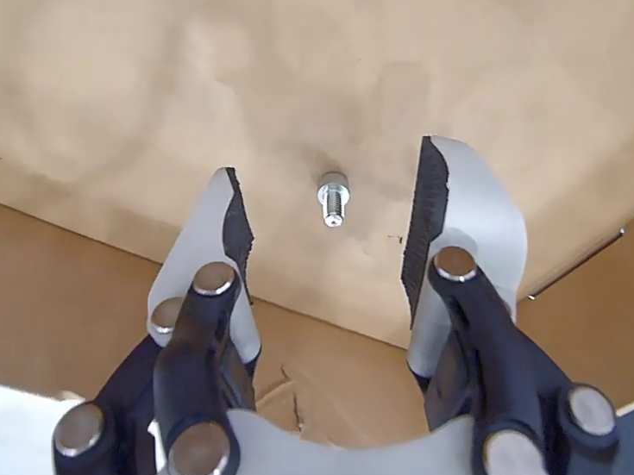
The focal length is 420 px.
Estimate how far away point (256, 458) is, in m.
0.058
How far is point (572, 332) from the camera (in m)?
0.187
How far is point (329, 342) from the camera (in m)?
0.210
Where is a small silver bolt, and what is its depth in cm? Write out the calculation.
Location: (330, 202)
Edges: (333, 171), (333, 227)
Size in pixels = 227 - 171 = 56 px
Real size ≈ 2.1 cm
Distance = focal length * real size / size in pixels = 420 * 2.1 / 56 = 15.8 cm
